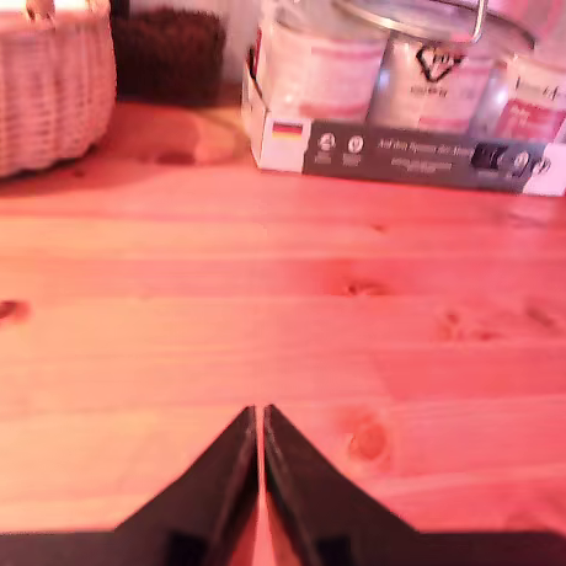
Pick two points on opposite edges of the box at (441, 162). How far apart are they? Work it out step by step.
Actual size: about 32.3 cm
Edge pixels: (243, 109), (560, 194)
Apparent size = sqrt((560 - 243)^2 + (194 - 109)^2) = 328 px
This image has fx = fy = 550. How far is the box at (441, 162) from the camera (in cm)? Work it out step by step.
Depth = focal length * actual size / apparent size = 550 * 32.3 / 328 = 54.2 cm
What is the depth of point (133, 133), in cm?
53.8
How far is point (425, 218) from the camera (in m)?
0.48
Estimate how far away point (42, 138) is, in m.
0.43
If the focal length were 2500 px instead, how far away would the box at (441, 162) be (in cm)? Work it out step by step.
Depth = focal length * actual size / apparent size = 2500 * 32.3 / 328 = 246.2 cm
